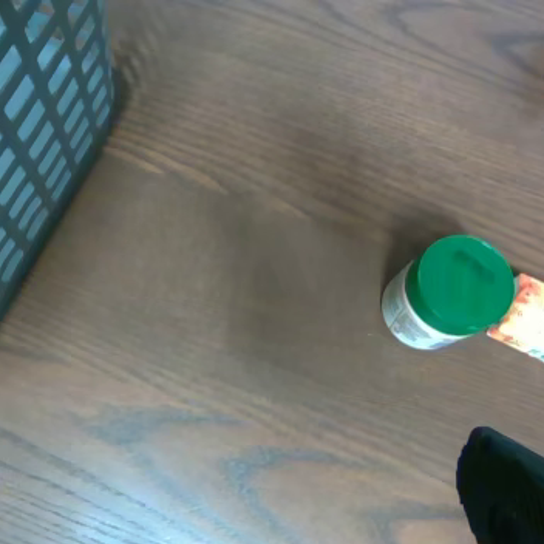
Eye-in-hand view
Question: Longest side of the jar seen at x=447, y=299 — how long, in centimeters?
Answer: 9.4 cm or so.

